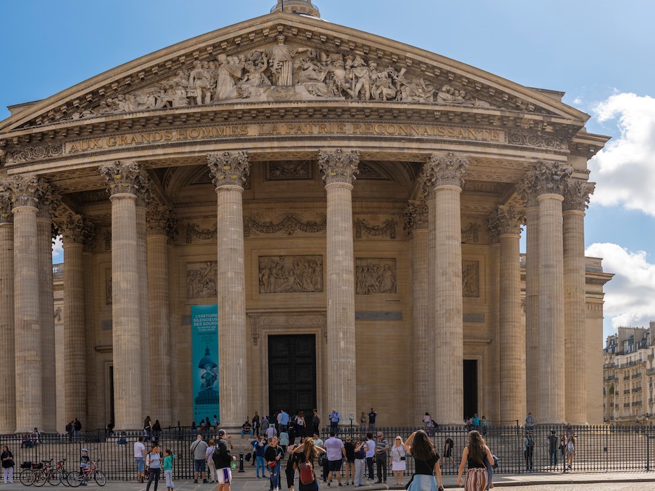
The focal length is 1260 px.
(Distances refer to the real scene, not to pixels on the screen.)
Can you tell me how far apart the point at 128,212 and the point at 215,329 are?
19.9 ft

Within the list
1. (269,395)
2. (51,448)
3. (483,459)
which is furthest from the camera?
(269,395)

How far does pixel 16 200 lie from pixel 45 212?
1151 mm

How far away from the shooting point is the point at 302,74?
40.6 m

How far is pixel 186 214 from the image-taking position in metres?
47.8

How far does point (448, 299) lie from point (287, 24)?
10160 mm

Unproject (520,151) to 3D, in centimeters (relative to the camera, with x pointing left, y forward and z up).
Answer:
(-623, 4123, 305)

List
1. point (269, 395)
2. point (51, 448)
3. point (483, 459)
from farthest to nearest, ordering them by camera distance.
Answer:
point (269, 395) → point (51, 448) → point (483, 459)

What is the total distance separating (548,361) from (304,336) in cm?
993

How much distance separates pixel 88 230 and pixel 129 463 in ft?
45.5

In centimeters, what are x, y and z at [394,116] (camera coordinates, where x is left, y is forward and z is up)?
(-210, 4018, 410)

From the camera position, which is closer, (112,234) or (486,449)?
(486,449)

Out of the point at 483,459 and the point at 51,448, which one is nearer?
the point at 483,459

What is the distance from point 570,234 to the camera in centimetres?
4339

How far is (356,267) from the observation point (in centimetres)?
4689

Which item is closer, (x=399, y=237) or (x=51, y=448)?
(x=51, y=448)

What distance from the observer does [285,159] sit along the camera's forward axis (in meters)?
41.1

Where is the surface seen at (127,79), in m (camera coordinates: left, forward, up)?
(6.52, 40.98, 5.42)

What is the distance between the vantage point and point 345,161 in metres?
39.7

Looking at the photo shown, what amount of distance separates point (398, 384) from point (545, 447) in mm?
9179

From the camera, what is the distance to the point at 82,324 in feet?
155

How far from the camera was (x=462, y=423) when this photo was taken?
1575 inches

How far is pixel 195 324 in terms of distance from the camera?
44.8 meters
